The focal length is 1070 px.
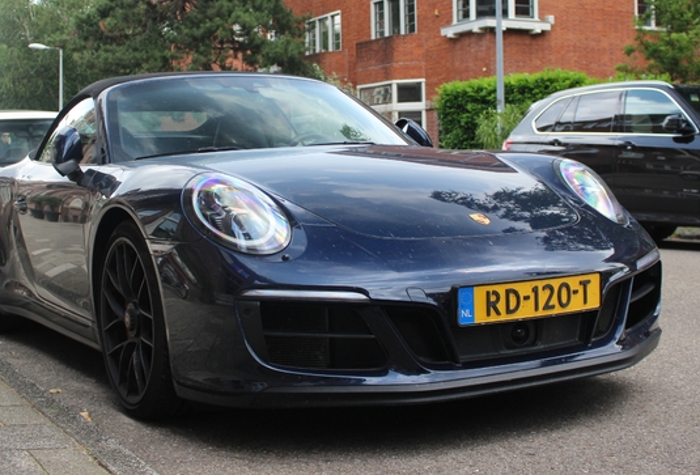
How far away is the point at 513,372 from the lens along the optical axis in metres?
3.42

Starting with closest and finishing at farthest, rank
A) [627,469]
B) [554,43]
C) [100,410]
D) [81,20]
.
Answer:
[627,469] → [100,410] → [554,43] → [81,20]

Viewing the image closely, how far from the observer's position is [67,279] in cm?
471

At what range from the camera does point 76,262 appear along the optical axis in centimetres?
453

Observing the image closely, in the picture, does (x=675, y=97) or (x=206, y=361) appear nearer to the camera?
(x=206, y=361)

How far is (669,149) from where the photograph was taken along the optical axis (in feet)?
34.5

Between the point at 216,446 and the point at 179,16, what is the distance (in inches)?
1675

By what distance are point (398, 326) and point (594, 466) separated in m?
0.72

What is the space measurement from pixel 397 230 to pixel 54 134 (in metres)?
2.87

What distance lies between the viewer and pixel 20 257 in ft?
17.9

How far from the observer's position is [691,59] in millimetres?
23280

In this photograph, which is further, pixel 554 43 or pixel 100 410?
pixel 554 43

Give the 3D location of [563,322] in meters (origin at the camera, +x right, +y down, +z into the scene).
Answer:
(0.71, 0.28, 3.59)

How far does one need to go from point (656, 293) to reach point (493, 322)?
918 millimetres

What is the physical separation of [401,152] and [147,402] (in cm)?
152

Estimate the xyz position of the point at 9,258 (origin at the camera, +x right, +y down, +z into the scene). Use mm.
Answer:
(-1811, 112, 5635)

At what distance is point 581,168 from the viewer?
175 inches

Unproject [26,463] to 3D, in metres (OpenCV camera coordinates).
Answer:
(-0.98, 0.69, 3.22)

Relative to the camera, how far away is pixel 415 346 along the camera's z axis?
11.1 ft

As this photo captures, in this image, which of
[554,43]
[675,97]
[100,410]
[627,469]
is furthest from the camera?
[554,43]

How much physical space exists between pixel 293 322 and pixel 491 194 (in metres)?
1.00

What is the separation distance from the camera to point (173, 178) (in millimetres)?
3806

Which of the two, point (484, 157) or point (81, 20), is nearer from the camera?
point (484, 157)
